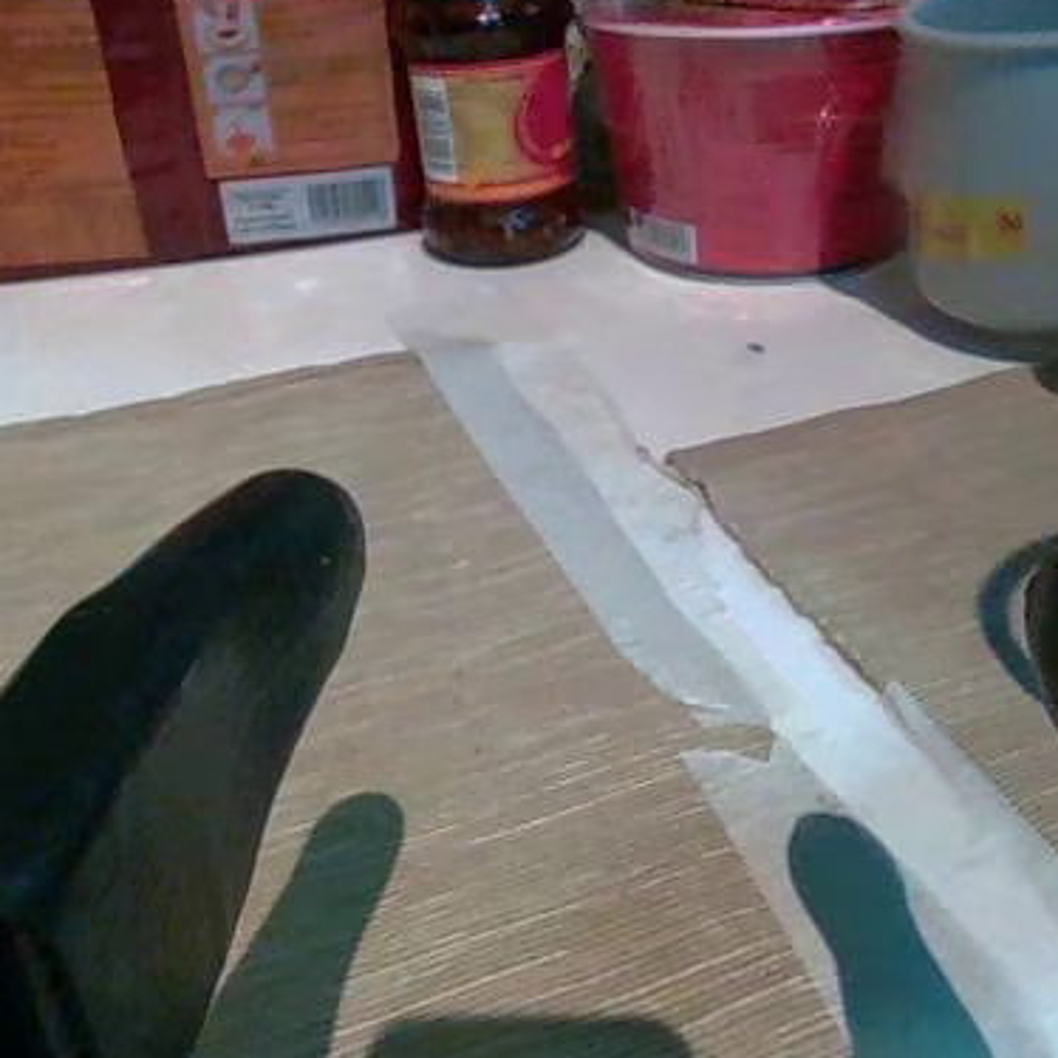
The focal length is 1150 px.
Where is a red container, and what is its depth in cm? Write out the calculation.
Position in the image: (748, 117)
Edge pixels: (739, 9), (751, 275)
Apparent size = √((751 - 739)² + (275 - 9)²) = 266 px
Real size ≈ 8.2 cm
Depth = focal length · real size / apparent size = 1150 · 8.2 / 266 = 35.5 cm
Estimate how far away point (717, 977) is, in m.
0.16
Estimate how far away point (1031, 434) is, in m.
0.28
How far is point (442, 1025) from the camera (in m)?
0.15
